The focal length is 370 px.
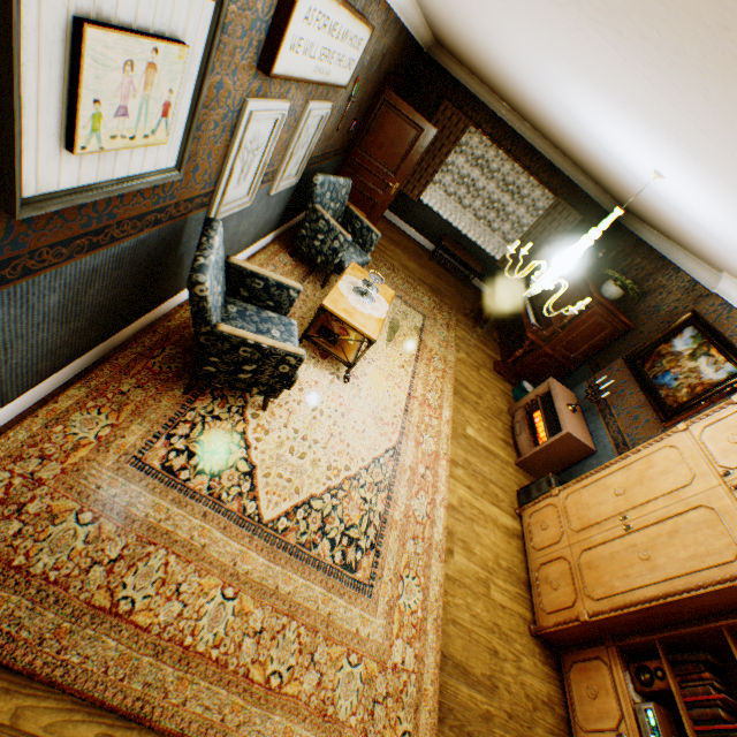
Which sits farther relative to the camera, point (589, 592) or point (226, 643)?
point (589, 592)

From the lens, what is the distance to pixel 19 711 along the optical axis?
5.46ft

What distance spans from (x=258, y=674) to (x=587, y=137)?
16.7ft

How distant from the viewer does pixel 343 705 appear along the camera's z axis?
2.31 m

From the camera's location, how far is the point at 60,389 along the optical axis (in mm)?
2602

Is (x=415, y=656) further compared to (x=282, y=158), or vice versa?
(x=282, y=158)

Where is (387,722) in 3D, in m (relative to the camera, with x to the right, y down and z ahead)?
(0.12, 2.29, 2.38)

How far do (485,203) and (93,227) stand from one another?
28.6 ft

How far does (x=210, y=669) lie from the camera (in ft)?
6.81

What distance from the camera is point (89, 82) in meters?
1.34

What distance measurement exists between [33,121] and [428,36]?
23.6ft

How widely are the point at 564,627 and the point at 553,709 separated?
2.09 ft

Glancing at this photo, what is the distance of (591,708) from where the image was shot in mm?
3002

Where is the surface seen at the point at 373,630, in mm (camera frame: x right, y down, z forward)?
(38, 1920, 2701)

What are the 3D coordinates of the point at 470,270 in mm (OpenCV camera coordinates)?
(2617, -2528, 9461)

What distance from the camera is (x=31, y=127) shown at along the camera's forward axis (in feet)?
4.25

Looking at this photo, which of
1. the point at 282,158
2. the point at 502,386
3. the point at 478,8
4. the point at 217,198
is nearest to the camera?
the point at 478,8

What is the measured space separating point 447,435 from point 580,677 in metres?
2.51

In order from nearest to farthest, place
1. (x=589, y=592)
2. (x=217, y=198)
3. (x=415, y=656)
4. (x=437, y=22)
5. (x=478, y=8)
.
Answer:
(x=478, y=8) → (x=415, y=656) → (x=217, y=198) → (x=589, y=592) → (x=437, y=22)

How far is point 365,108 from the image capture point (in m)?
5.80

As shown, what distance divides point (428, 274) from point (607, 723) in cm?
727

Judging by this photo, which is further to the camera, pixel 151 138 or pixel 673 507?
pixel 673 507

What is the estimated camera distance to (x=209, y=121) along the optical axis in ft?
7.66
